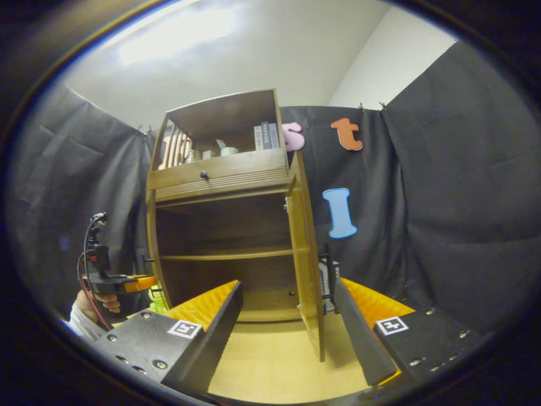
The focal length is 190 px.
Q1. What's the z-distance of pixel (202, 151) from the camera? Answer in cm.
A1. 99.7 cm

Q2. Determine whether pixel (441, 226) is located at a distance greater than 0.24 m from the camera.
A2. Yes

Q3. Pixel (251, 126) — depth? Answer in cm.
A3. 97.3 cm

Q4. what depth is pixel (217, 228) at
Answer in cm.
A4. 87.6 cm

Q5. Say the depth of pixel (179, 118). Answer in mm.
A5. 787 mm

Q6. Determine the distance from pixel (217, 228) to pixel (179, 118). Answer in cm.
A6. 70.5 cm

